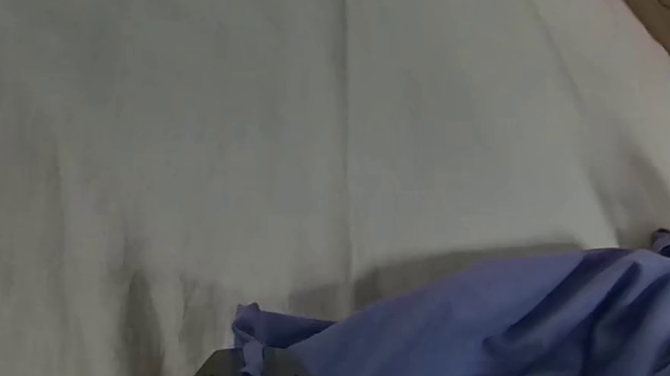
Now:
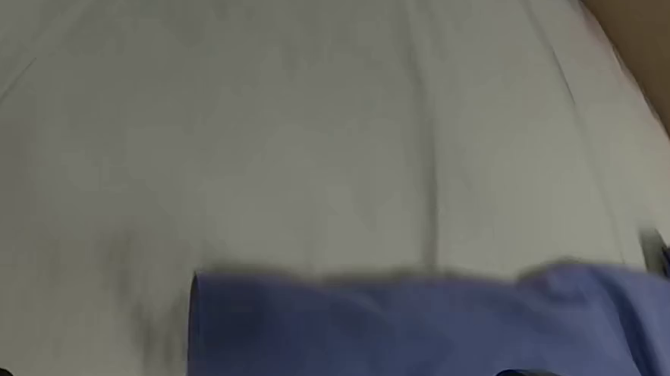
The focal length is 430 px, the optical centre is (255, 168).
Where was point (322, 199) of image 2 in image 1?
[230, 23]
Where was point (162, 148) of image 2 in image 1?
[90, 3]
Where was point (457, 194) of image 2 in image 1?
[370, 19]
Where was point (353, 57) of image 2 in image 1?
out of view
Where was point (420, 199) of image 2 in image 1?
[330, 22]
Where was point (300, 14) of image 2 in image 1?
out of view
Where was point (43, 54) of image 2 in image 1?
out of view
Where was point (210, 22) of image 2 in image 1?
out of view
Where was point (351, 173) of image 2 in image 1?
[260, 6]
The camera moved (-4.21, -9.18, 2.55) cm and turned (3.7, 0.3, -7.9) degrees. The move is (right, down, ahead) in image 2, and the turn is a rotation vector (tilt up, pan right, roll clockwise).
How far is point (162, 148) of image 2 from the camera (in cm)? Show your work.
Match in image 1: (90, 3)
Lens distortion: too large to triangulate
Depth ≈ 23.1 cm
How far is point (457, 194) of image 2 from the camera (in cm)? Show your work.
Match in image 1: (370, 19)
Lens distortion: too large to triangulate
Depth ≈ 26.7 cm
